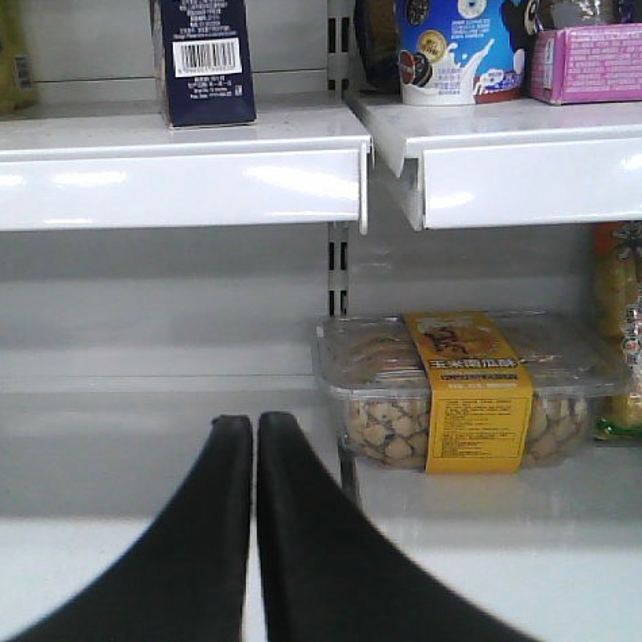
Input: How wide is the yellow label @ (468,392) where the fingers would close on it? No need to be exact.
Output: 7cm
